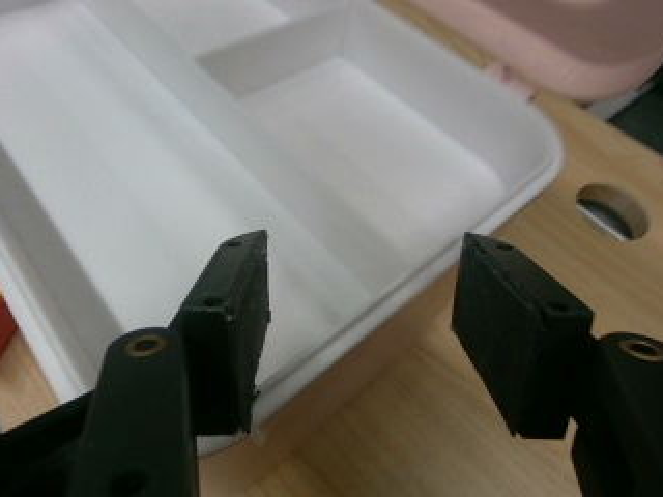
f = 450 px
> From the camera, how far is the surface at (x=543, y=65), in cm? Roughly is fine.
About 15 centimeters from the camera.
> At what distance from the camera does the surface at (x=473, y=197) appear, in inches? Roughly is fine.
Looks like 6 inches.
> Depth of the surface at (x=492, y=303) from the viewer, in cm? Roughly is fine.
About 8 centimeters.
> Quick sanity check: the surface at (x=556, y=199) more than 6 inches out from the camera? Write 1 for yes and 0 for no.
1
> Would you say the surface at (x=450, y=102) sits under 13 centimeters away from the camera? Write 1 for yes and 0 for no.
0
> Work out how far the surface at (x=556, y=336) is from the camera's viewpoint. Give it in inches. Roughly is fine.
3 inches or so.
